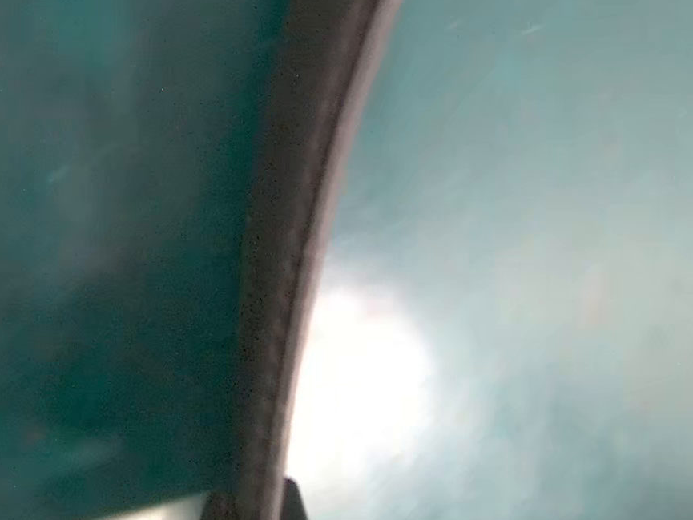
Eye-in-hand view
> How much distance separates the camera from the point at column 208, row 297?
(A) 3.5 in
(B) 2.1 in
A
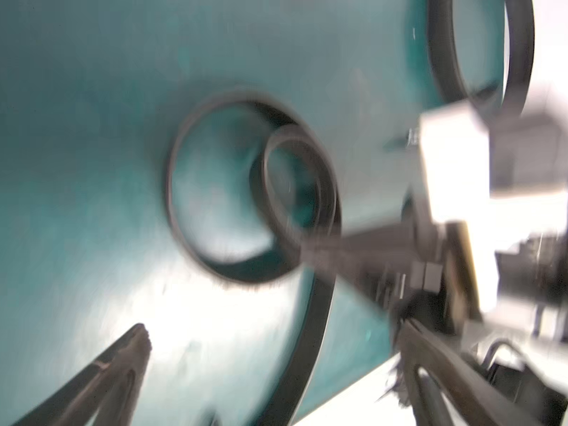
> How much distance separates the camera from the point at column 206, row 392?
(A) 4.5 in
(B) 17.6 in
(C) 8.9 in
C
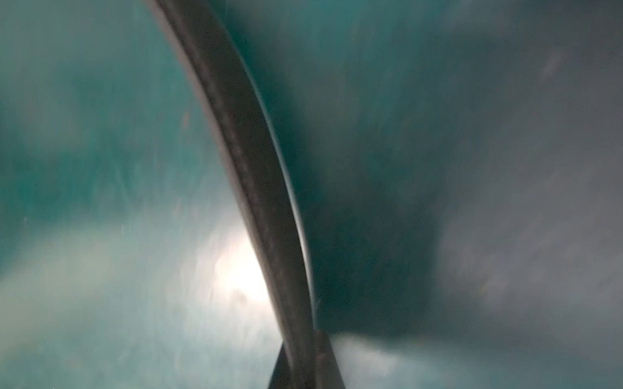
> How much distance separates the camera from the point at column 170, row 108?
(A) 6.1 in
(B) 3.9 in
B
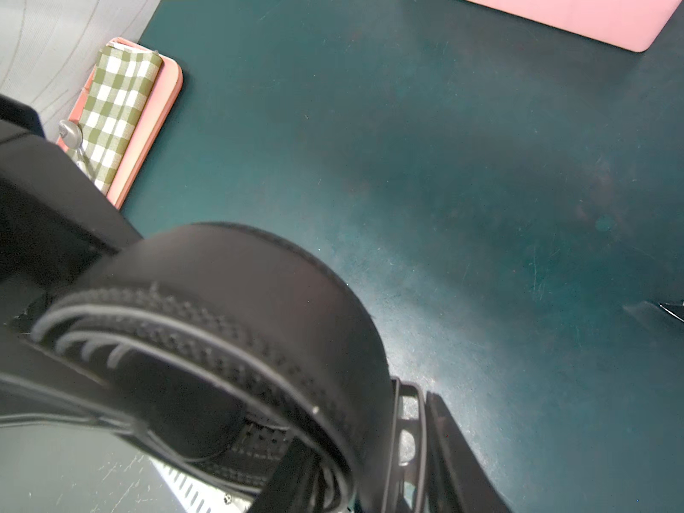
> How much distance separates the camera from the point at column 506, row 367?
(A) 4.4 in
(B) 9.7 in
B
